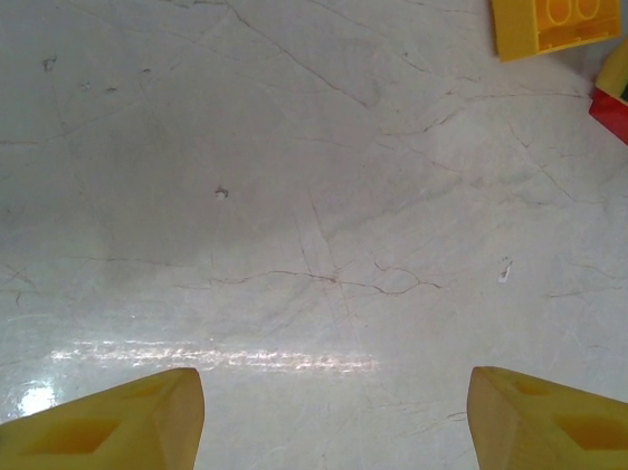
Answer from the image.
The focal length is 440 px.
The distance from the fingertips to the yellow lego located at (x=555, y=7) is 16.7 centimeters.
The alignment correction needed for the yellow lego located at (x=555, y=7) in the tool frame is 8.7 centimeters to the right and 7.5 centimeters up.
